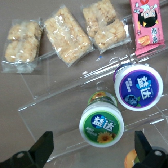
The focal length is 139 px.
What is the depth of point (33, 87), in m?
0.334
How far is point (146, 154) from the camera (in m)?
0.104
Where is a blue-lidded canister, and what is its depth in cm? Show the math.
Location: (138, 87)
Edges: (114, 87), (163, 87)
Apparent span = 163 - 114 = 49 px
Actual span ≈ 5.5 cm
Distance from the camera = focal length * actual span / apparent span = 139 * 5.5 / 49 = 15.6 cm
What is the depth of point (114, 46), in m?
0.266
